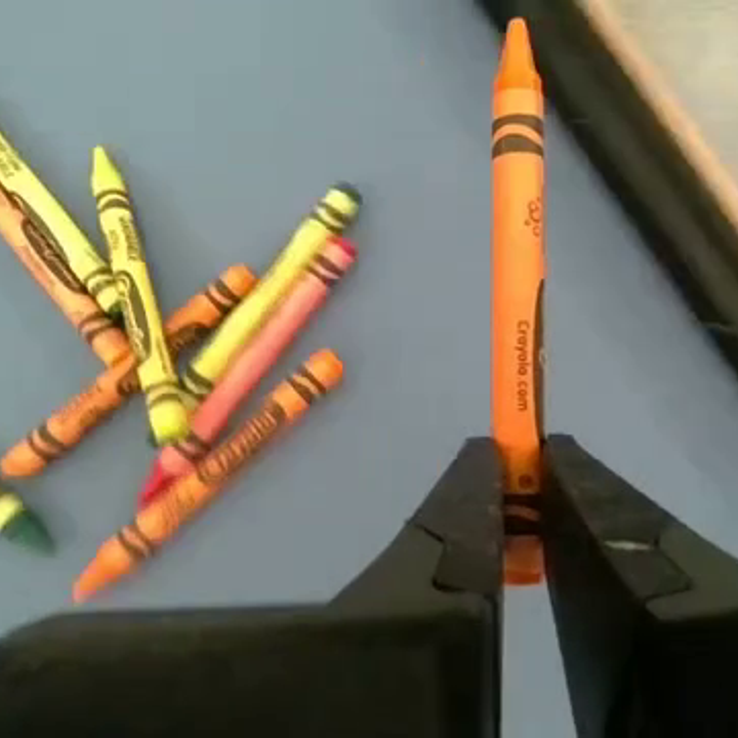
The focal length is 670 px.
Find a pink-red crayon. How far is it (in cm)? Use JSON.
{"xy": [181, 454], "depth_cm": 18.1}
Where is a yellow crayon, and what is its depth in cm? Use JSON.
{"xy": [167, 411], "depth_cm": 17.2}
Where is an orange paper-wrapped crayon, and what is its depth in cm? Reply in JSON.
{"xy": [519, 99], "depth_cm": 10.7}
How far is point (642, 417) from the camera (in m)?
0.20
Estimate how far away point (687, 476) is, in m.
0.20
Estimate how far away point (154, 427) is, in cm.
17.1
